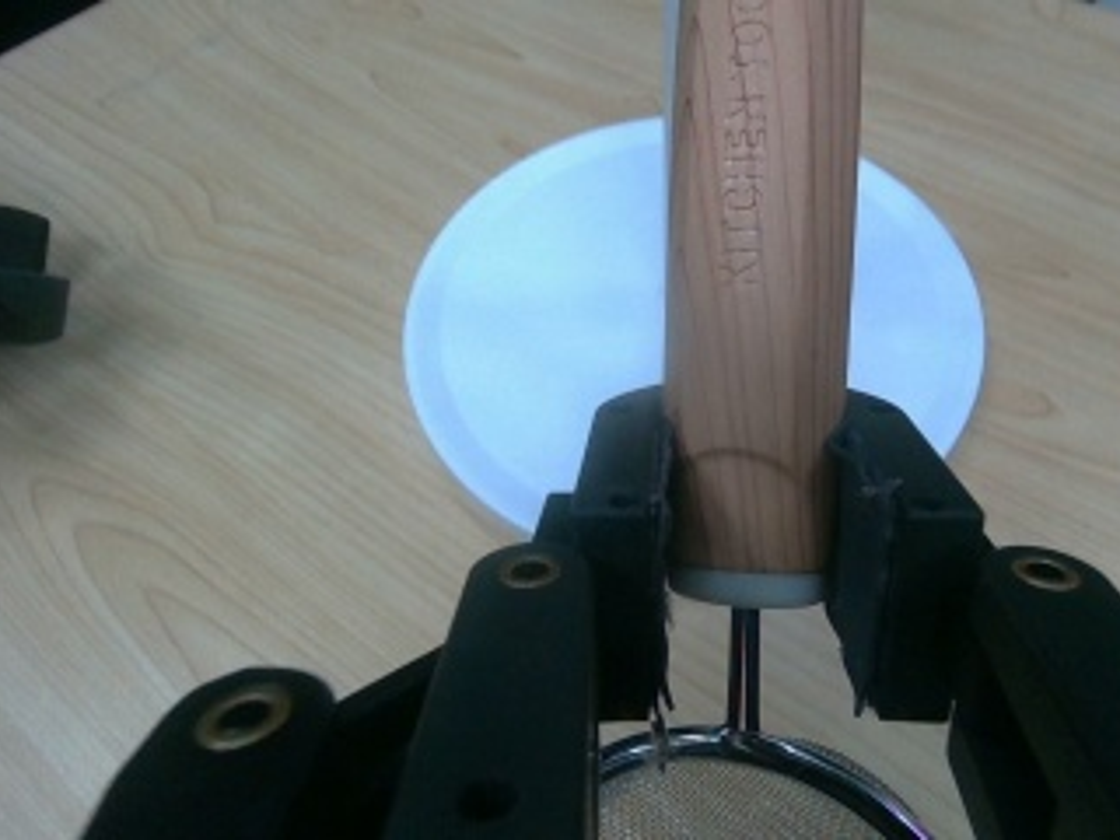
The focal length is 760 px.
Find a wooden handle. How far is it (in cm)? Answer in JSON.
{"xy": [764, 264], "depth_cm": 8.9}
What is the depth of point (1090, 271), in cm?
29.5
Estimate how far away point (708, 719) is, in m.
0.21
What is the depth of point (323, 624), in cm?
23.3
